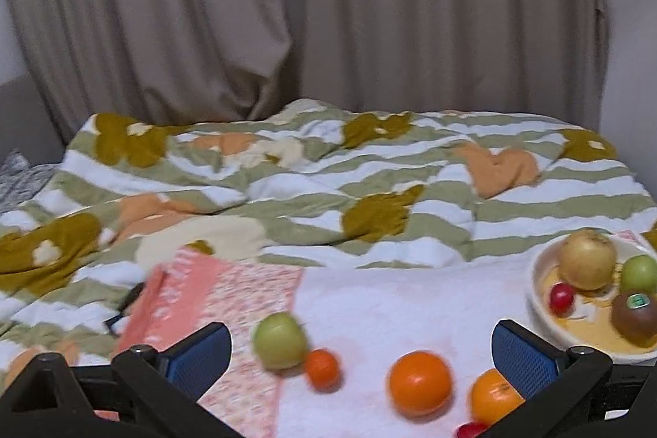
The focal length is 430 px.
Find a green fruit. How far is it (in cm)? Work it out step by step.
Pixel: (278, 340)
Edges: (266, 317), (292, 367)
Apparent size = sqrt((292 - 266)^2 + (367 - 317)^2) = 56 px
True size: about 5.3 cm
Distance = focal length * true size / apparent size = 430 * 5.3 / 56 = 40.7 cm
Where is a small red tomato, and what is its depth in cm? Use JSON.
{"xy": [563, 294], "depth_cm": 41.6}
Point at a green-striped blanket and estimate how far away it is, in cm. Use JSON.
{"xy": [317, 184], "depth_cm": 101.3}
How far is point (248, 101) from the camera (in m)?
1.441
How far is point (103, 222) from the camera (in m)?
0.916
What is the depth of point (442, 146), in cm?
114.9
